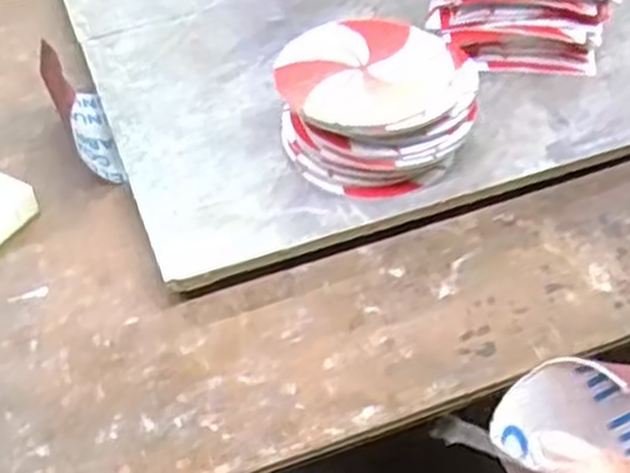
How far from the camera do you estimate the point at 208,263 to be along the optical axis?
48.4 cm

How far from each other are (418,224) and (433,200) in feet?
0.055

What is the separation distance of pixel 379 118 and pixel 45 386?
225 mm

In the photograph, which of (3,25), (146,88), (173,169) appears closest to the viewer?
(173,169)

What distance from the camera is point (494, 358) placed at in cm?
44.8

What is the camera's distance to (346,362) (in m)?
0.455

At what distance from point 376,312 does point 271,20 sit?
27.6 cm

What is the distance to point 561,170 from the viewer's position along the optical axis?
1.731 ft

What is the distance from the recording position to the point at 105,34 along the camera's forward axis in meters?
0.648

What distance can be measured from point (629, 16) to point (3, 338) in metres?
0.474

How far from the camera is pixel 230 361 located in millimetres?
461

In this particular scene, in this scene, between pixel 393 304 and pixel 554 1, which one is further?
pixel 554 1

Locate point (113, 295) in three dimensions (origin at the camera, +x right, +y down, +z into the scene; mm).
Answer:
(-114, 34, 496)

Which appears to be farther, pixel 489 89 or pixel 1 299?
pixel 489 89

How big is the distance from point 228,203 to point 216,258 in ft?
0.147

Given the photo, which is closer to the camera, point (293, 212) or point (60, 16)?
point (293, 212)

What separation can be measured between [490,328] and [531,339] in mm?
23

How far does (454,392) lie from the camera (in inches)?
17.15

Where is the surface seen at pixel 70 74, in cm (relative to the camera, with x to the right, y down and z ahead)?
(-17.4, -11.5, 63.8)

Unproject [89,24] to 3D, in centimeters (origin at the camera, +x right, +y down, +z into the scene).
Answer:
(-16.6, -15.6, 66.1)

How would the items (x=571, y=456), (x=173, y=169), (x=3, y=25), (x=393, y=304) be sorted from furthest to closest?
(x=3, y=25), (x=173, y=169), (x=393, y=304), (x=571, y=456)

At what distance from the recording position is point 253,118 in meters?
0.571

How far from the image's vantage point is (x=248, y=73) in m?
0.606
